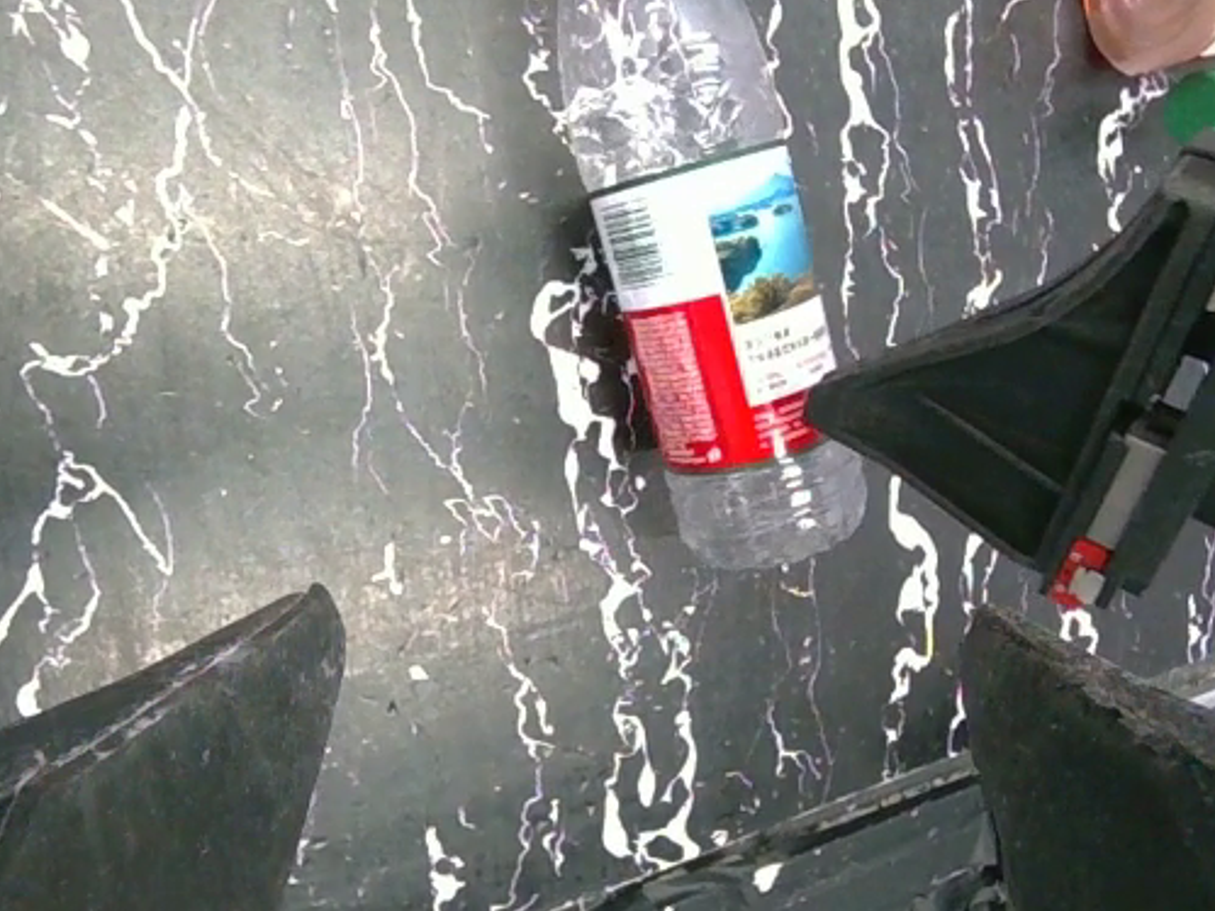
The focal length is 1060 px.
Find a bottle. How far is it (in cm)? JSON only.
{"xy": [673, 110], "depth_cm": 34.0}
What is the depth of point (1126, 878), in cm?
9.5
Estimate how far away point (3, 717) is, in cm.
27.5
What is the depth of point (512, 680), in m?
0.35
